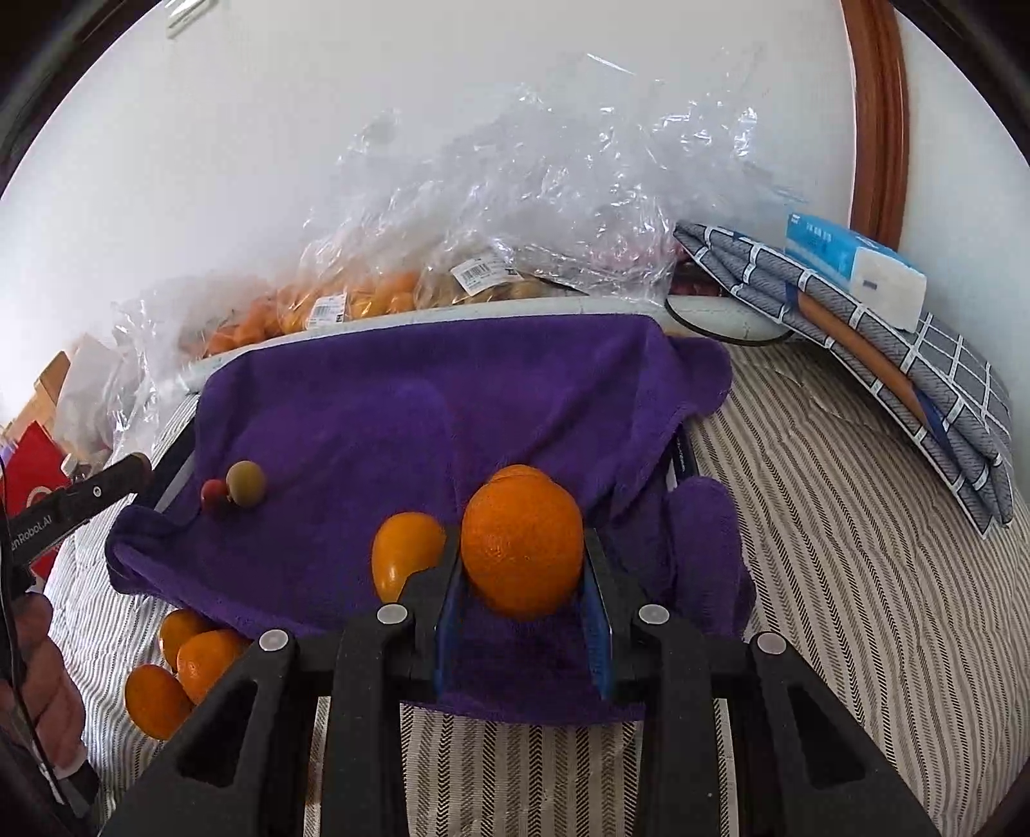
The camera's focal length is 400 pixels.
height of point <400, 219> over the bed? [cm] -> Approximately 8.9 cm.
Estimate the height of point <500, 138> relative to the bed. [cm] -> Approximately 15.2 cm.
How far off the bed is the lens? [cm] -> Approximately 14.8 cm.
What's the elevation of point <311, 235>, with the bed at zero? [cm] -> Approximately 9.7 cm.
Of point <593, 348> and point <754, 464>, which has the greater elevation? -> Point <593, 348>.
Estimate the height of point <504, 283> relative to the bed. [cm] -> Approximately 3.1 cm.
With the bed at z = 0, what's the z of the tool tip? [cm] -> Approximately 3.4 cm.
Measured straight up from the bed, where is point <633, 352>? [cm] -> Approximately 2.8 cm.
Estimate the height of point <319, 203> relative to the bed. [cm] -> Approximately 13.1 cm.
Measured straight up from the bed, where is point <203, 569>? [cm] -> Approximately 0.0 cm.
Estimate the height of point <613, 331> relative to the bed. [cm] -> Approximately 3.3 cm.
